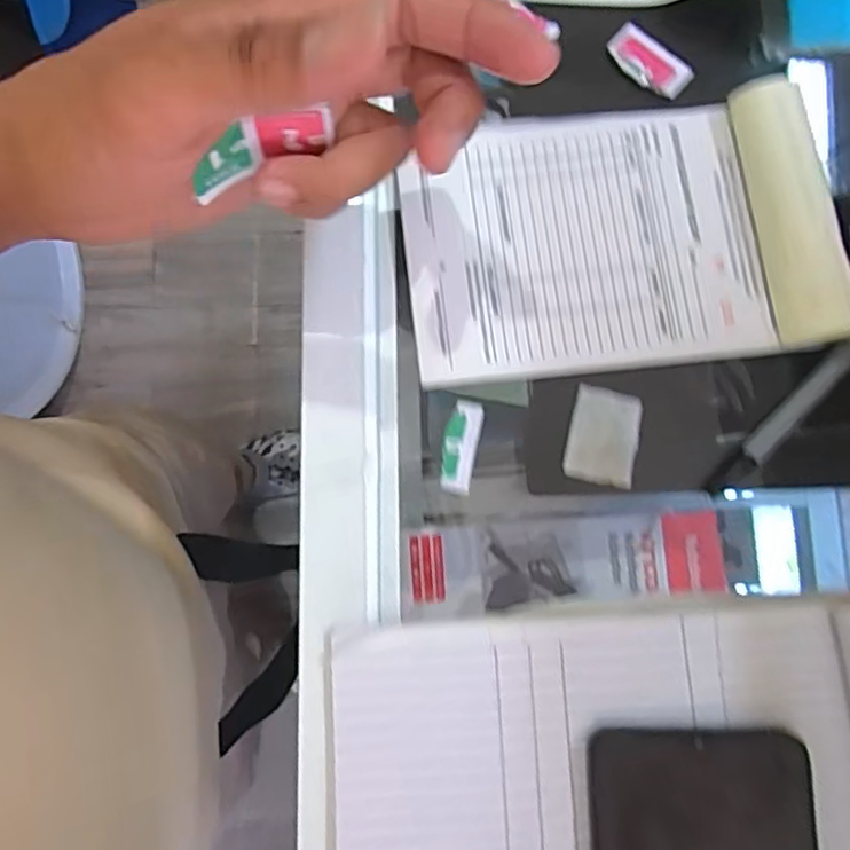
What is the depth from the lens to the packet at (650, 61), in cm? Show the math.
Edges: (612, 37), (683, 91)
Physical span parallel to the image plane ≈ 3.9 cm
Span in the image = √((683 - 612)² + (91 - 37)²) = 89 px
Focal length ≈ 700 px
Depth = focal length × physical span / span in the image = 700 × 3.9 / 89 = 30.7 cm
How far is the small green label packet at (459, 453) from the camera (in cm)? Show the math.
Edges: (469, 400), (450, 492)
Physical span parallel to the image plane ≈ 3.7 cm
Span in the image = √((469 - 450)² + (492 - 400)²) = 94 px
Depth = focal length × physical span / span in the image = 700 × 3.7 / 94 = 27.6 cm
